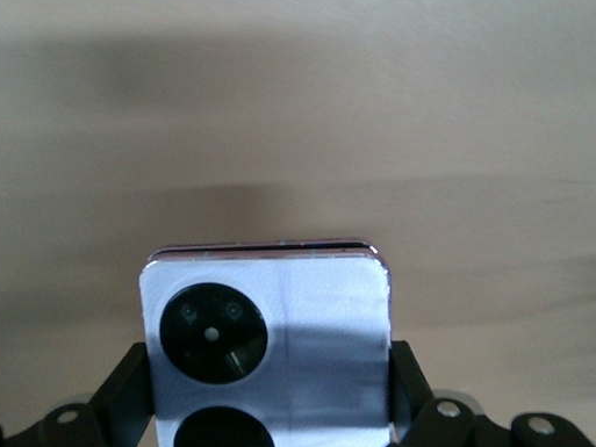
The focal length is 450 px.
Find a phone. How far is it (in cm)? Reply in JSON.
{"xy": [268, 334], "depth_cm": 13.0}
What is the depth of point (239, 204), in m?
0.23
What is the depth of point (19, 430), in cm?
26.9
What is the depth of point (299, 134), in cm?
21.4
